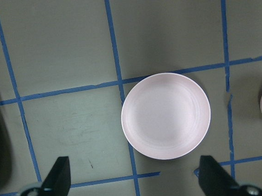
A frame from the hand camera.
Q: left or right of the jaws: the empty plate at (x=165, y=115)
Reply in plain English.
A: Aligning the TCP with the empty plate at (x=165, y=115) requires a shift to the right.
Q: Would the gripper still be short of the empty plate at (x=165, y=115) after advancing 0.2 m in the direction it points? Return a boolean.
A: true
